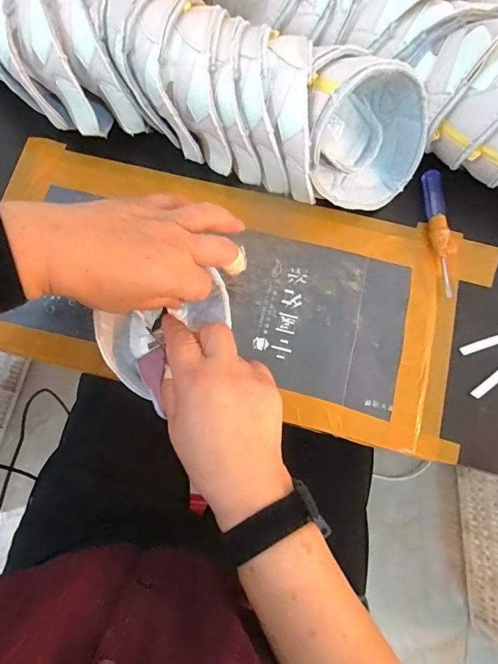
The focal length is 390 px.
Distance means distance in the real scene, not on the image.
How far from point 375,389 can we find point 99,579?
251 millimetres

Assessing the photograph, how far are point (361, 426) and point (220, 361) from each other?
13.6 centimetres

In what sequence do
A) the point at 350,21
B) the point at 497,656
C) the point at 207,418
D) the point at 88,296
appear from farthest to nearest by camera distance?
the point at 497,656, the point at 350,21, the point at 207,418, the point at 88,296

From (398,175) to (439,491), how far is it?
92.2 centimetres

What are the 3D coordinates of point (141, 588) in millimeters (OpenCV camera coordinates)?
(-73, 171, 254)

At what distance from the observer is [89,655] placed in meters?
0.191

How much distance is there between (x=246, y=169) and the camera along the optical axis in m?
0.365

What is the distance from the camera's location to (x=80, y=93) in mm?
328

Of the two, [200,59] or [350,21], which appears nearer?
[200,59]

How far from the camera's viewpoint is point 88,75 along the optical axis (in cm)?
32.3

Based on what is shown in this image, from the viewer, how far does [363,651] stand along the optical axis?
0.231m

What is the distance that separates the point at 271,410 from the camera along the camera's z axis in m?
0.289

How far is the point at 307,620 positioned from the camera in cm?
23.3

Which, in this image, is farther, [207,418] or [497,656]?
[497,656]

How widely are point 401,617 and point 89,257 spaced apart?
1121 millimetres

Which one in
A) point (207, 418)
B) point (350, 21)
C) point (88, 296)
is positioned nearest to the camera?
point (88, 296)

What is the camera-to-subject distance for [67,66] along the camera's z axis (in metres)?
0.310

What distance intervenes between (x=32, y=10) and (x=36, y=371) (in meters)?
0.932

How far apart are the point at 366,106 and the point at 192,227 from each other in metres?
0.203

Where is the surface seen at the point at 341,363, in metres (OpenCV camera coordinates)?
(0.077, 0.026, 0.342)

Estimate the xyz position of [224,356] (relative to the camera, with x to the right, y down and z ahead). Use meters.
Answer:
(-0.019, 0.017, 0.283)

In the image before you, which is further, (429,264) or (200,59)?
(429,264)

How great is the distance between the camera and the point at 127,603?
233mm
